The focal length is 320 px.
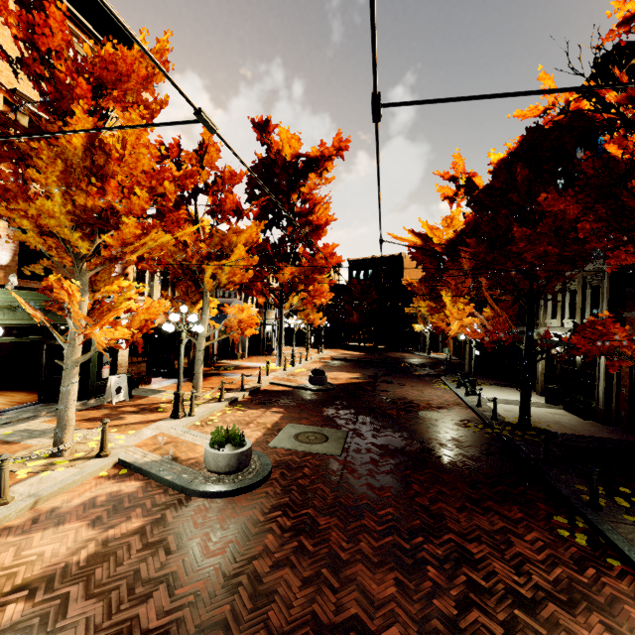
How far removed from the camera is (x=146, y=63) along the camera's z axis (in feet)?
26.5

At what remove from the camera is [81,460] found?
23.4 ft

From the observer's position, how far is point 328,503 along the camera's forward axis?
6.25 m

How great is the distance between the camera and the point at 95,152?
6.28m

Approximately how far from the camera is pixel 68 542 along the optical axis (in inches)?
191

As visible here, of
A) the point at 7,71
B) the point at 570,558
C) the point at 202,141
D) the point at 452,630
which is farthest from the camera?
the point at 202,141

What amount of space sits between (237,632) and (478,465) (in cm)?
698

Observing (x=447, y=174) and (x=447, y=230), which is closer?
(x=447, y=174)

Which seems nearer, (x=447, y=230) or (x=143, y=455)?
(x=143, y=455)

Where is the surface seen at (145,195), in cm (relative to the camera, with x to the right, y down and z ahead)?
(-369, -260, 680)

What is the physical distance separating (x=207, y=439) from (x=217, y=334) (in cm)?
1514

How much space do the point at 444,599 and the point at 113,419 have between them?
10079mm

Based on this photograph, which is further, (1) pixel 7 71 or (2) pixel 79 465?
(1) pixel 7 71

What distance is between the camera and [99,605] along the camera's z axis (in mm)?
3842

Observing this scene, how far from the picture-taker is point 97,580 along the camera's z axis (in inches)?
165

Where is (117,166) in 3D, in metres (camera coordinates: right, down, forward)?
(-4.22, -3.19, 6.70)

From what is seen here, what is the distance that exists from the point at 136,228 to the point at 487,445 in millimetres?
11268

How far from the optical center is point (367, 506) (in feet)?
20.4

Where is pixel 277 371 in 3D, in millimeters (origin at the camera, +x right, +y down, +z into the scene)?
(-2606, 3507, 20594)

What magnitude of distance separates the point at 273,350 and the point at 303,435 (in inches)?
944

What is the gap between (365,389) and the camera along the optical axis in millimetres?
17172

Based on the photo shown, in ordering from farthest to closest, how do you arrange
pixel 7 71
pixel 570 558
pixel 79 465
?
pixel 7 71 > pixel 79 465 > pixel 570 558

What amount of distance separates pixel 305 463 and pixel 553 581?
16.4ft
